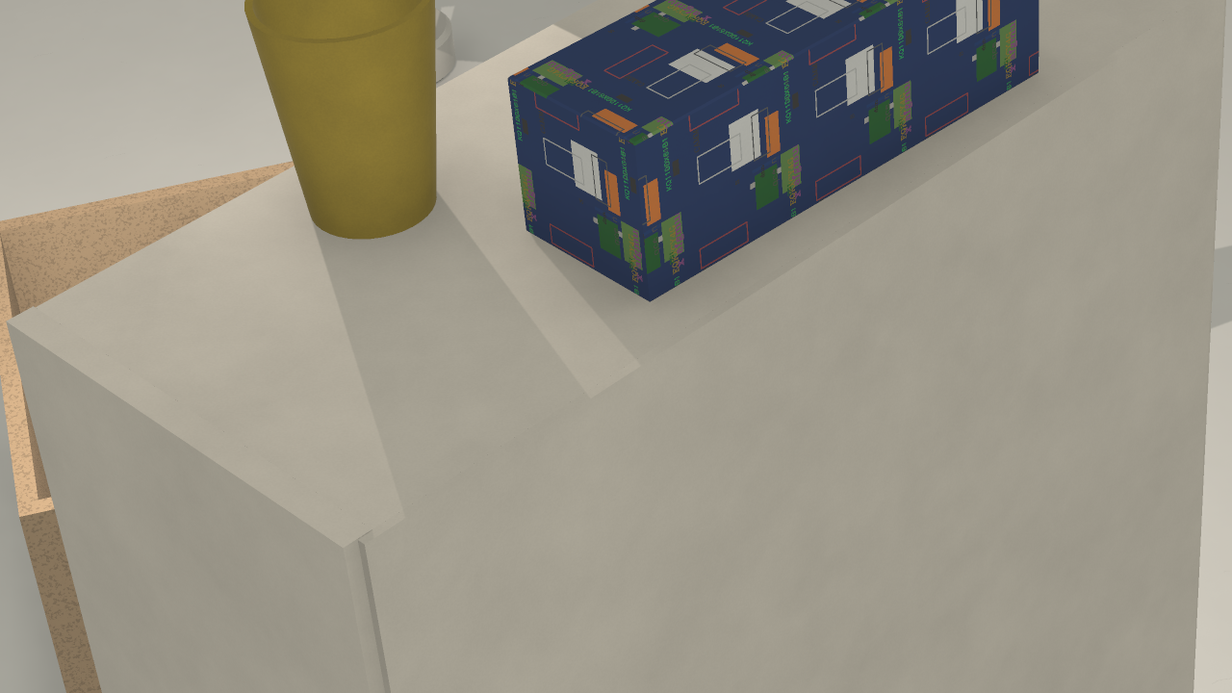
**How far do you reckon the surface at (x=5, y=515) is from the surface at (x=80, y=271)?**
16.3 centimeters.

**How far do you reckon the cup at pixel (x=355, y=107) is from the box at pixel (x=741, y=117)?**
13.9 centimeters.

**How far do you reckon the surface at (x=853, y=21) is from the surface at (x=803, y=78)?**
2.9 centimeters.

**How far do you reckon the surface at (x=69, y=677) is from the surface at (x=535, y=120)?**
70.5 centimeters.

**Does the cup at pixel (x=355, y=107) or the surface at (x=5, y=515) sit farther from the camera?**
The surface at (x=5, y=515).

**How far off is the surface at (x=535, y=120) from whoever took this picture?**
103.1 centimeters.

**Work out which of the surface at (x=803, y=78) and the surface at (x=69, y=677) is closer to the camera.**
The surface at (x=803, y=78).

